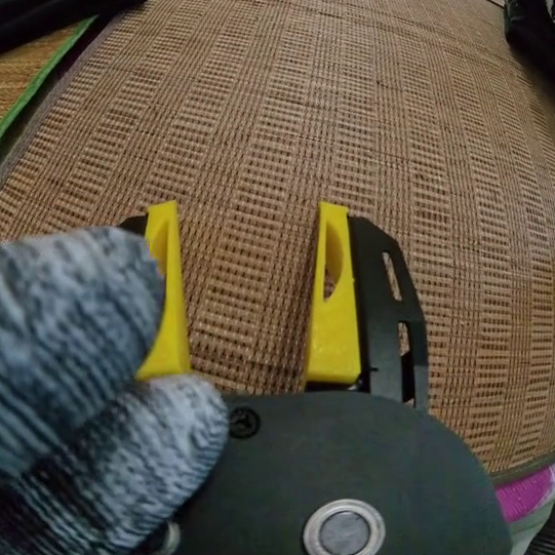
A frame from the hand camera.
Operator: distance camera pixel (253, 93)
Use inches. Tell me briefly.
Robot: In camera coordinates, pixel (253, 93) has a depth of 8.2 inches.
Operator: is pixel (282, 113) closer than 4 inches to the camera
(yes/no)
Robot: no
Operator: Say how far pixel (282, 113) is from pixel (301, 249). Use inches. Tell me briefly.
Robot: A straight line from pixel (282, 113) to pixel (301, 249) would be 4.5 inches long.
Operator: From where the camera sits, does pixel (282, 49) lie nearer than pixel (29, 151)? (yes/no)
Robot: no
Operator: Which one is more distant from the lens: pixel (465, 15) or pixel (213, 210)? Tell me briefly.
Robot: Of pixel (465, 15) and pixel (213, 210), the one sitting further away is pixel (465, 15).
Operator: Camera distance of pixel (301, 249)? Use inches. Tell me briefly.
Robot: Pixel (301, 249) lies at roughly 7.3 inches from the camera.
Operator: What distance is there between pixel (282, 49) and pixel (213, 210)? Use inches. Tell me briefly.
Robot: Measured in 3D, the distance from pixel (282, 49) to pixel (213, 210) is 7.4 inches.
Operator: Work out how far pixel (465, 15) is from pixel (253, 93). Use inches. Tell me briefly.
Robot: The direct distance between pixel (465, 15) and pixel (253, 93) works out to 17.6 inches.
